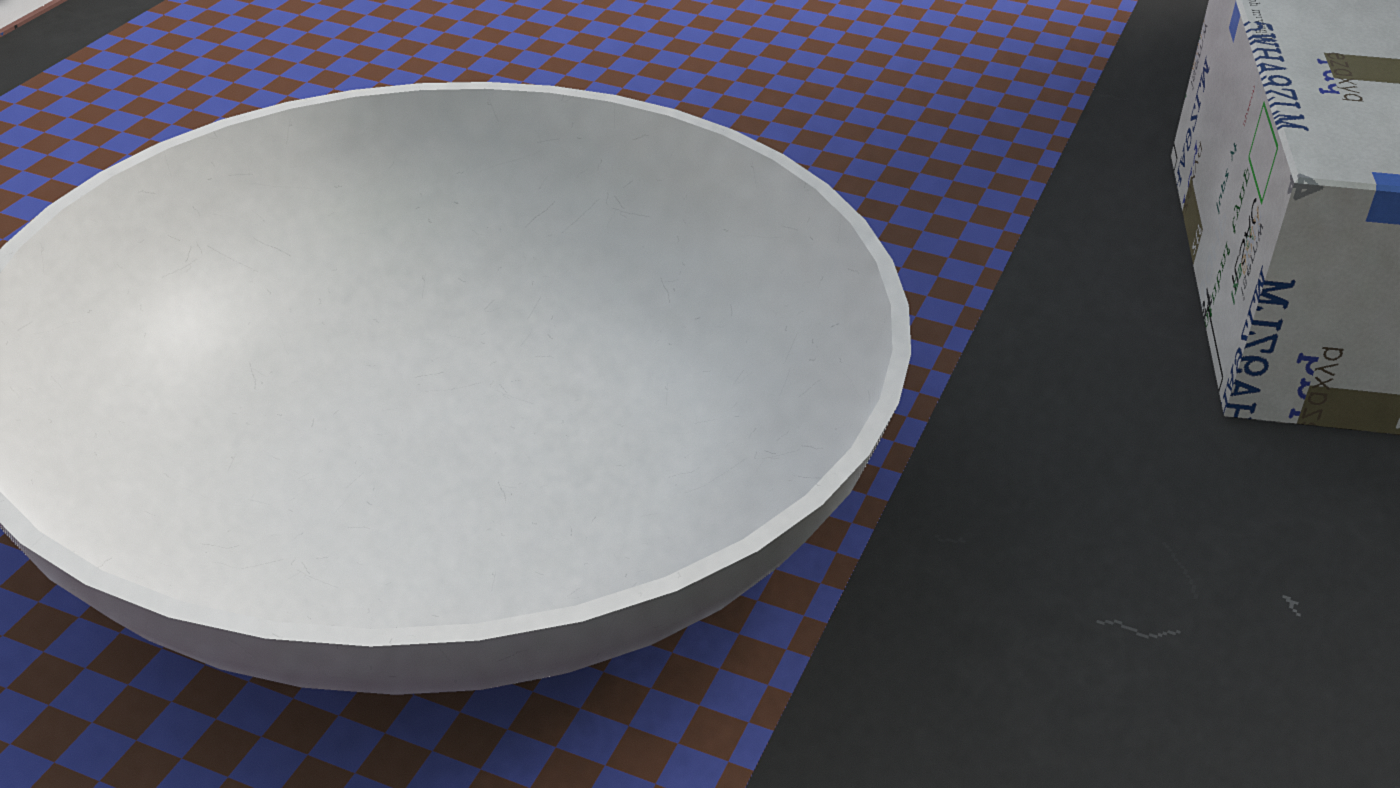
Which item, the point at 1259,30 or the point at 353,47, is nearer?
the point at 1259,30

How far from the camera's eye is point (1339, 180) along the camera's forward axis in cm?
27.3

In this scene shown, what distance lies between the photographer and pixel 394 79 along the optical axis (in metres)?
0.409

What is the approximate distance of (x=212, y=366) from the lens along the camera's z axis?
0.964ft

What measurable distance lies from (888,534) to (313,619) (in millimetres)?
100

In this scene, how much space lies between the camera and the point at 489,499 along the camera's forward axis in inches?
10.86

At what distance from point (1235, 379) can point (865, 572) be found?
0.087m

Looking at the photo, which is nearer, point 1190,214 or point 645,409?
point 645,409

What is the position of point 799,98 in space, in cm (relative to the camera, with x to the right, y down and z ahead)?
(2.6, -7.7, 40.7)

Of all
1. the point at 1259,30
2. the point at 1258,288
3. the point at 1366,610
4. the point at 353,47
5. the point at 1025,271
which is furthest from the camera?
the point at 353,47

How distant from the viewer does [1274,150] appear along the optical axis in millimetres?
289

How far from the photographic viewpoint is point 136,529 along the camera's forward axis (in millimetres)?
255

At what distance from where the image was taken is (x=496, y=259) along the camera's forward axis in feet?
1.051

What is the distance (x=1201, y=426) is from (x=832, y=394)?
8.2cm

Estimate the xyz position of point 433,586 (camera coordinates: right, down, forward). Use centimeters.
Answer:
(-4.4, 3.2, 25.9)

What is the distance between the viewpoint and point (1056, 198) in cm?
37.1

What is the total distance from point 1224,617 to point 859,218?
0.307 feet

